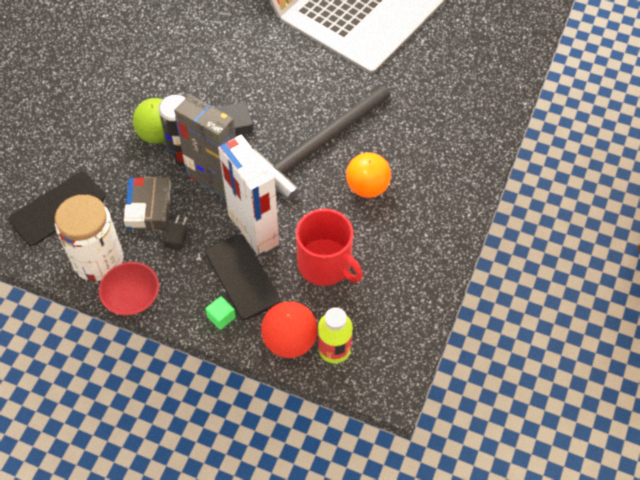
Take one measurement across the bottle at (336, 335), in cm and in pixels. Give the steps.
Actual size: about 4.8 cm
Opposite edges: (318, 335), (351, 335)
Apparent size = 351 - 318 = 33 px
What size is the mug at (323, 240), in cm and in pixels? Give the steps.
Actual size: about 11.7 cm
Opposite edges: (318, 210), (332, 283)
Apparent size = sqrt((332 - 318)^2 + (283 - 210)^2) = 74 px
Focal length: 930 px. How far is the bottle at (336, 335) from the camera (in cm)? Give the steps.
Distance = focal length * actual size / apparent size = 930 * 4.8 / 33 = 135.3 cm
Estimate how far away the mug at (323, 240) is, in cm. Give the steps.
Distance = focal length * actual size / apparent size = 930 * 11.7 / 74 = 147.0 cm
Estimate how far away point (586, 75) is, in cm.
265.3
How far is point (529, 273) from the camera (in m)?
2.318
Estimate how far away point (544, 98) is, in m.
2.609
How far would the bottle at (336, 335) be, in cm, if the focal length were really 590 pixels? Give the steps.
Distance = focal length * actual size / apparent size = 590 * 4.8 / 33 = 85.8 cm
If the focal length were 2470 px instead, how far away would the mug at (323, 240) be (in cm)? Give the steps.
Distance = focal length * actual size / apparent size = 2470 * 11.7 / 74 = 390.5 cm
